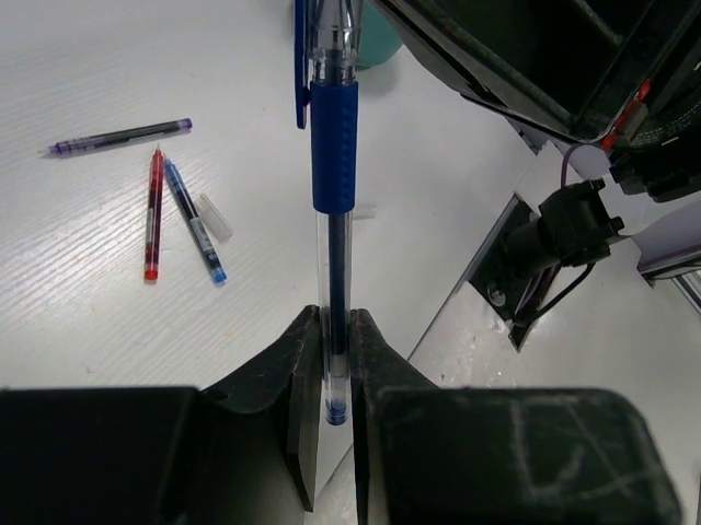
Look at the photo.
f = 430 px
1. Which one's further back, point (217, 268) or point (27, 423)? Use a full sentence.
Looking at point (217, 268) and point (27, 423), the one further back is point (217, 268).
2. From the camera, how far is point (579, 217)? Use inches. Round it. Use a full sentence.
Seen from the camera, point (579, 217) lies at a depth of 18 inches.
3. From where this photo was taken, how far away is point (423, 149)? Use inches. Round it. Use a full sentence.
By my estimate, point (423, 149) is 22 inches from the camera.
